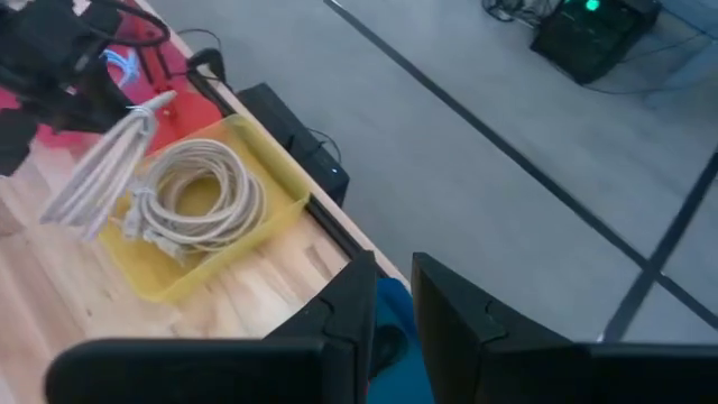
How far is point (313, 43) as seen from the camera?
2.11 m

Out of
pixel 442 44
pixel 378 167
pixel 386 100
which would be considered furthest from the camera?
pixel 442 44

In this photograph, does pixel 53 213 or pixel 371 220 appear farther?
pixel 371 220

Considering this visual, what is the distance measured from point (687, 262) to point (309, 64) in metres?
2.18

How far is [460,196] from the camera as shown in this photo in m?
1.73

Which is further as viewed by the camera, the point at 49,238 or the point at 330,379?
the point at 49,238

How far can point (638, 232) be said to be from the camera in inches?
71.18

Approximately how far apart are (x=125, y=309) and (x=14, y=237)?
184 mm

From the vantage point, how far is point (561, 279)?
159.4cm

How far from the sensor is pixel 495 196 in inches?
69.46

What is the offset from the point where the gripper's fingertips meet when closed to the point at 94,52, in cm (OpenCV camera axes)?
(-26.1, -16.2, 23.0)

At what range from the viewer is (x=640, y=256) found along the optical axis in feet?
5.70

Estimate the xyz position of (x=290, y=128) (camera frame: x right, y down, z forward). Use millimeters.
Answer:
(-217, -231, 1111)

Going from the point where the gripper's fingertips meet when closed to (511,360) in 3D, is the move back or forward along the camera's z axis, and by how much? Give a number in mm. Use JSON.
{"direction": "back", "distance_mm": 58}

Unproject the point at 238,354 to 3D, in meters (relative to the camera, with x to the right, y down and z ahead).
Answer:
(-0.012, 0.014, 0.034)

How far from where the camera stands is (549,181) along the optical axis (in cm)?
187.7

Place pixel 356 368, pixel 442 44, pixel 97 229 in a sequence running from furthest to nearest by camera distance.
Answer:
1. pixel 442 44
2. pixel 97 229
3. pixel 356 368

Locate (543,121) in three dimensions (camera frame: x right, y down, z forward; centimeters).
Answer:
(106.3, -48.1, 211.1)

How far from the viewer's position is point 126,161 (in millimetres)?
392

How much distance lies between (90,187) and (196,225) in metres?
0.12

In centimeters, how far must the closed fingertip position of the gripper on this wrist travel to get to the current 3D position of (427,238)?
151.2

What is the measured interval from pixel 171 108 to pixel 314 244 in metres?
0.30

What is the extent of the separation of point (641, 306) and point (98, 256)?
1977 millimetres

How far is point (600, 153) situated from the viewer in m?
2.06

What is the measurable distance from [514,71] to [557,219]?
1.07 metres

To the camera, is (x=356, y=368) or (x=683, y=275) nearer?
(x=356, y=368)

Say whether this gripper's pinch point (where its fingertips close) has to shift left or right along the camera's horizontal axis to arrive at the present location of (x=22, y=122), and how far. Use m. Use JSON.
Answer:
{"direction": "left", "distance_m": 0.288}
